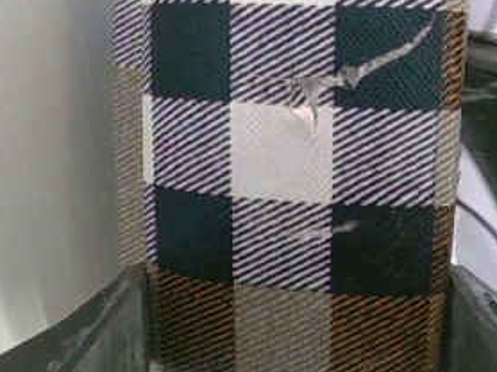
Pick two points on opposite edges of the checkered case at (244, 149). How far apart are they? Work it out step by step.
Physical span ≈ 6.4 cm
Opposite edges: (128, 142), (456, 164)
Span in pixels = sqrt((456 - 128)^2 + (164 - 142)^2) = 329 px
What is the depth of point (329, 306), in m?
0.133
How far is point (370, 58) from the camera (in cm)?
12.1
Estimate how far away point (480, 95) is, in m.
0.186
